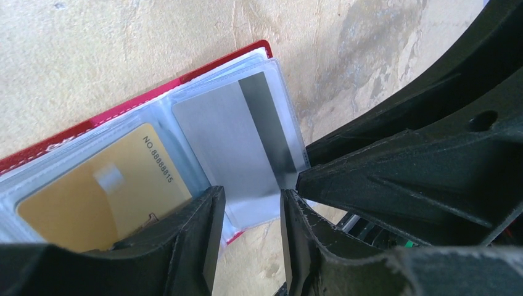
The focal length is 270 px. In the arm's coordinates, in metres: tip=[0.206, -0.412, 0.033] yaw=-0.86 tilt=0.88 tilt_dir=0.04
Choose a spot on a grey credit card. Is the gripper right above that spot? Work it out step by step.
Grey credit card: pixel (227, 118)
Where the gripper would land: (243, 189)
Offset right in the picture ≈ -0.012 m
Offset up in the picture ≈ 0.042 m
Picture right, in the arm's axes = (cos(yaw), sin(yaw)) = (cos(-0.86), sin(-0.86)) = (0.652, -0.758)
Picture up, in the arm's axes = (-sin(yaw), cos(yaw)) = (0.758, 0.652)
Move = offset right × picture right + offset up × picture up = -0.012 × (0.652, -0.758) + 0.042 × (0.758, 0.652) = (0.024, 0.036) m
New position = tip + move = (0.206, -0.412) + (0.024, 0.036) = (0.230, -0.376) m
Length of the move = √(0.024² + 0.036²) = 0.043 m
Lined up (within 0.02 m)? 0.043 ≥ 0.02, so no
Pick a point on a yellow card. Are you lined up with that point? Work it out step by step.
Yellow card: pixel (124, 188)
Where the gripper would land: (243, 189)
Offset right in the picture ≈ -0.063 m
Offset up in the picture ≈ 0.016 m
Picture right, in the arm's axes = (cos(yaw), sin(yaw)) = (cos(-0.86), sin(-0.86)) = (0.652, -0.758)
Picture up, in the arm's axes = (-sin(yaw), cos(yaw)) = (0.758, 0.652)
Move = offset right × picture right + offset up × picture up = -0.063 × (0.652, -0.758) + 0.016 × (0.758, 0.652) = (-0.029, 0.058) m
New position = tip + move = (0.206, -0.412) + (-0.029, 0.058) = (0.177, -0.354) m
Length of the move = √((-0.029)² + 0.058²) = 0.065 m
Lined up (within 0.02 m)? 0.065 ≥ 0.02, so no
